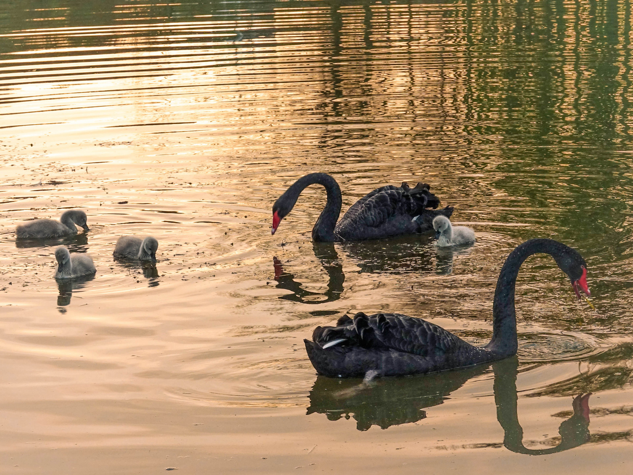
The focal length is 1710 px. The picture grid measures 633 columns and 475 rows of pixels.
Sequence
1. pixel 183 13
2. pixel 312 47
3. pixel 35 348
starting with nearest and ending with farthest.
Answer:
pixel 35 348
pixel 312 47
pixel 183 13

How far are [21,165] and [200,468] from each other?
46.6 feet

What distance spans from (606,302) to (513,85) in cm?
1773

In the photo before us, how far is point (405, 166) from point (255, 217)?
3.55m

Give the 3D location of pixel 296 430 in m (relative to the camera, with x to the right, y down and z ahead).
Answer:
(-0.12, 1.11, 9.81)

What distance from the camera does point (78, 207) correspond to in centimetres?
1898

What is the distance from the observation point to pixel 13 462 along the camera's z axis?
945 cm

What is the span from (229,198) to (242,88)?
1308cm

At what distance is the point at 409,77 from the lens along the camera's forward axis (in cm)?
3290

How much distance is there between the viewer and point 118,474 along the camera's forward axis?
29.9 feet

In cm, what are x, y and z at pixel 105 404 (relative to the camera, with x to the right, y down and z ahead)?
(-131, 104, 1067)

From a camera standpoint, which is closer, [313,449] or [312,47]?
[313,449]

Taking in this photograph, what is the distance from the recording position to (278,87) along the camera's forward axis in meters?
32.1

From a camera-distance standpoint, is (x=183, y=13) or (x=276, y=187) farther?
(x=183, y=13)

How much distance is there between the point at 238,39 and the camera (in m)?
43.4

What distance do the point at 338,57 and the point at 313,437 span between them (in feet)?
94.5

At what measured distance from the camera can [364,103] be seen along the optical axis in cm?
2898

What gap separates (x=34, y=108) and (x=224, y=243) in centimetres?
1487

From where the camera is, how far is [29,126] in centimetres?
2777

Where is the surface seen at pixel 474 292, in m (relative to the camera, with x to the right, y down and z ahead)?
(1.26, 0.44, 13.62)

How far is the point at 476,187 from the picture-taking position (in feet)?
63.1

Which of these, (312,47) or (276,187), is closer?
(276,187)

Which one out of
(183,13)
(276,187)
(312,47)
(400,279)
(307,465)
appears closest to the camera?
(307,465)
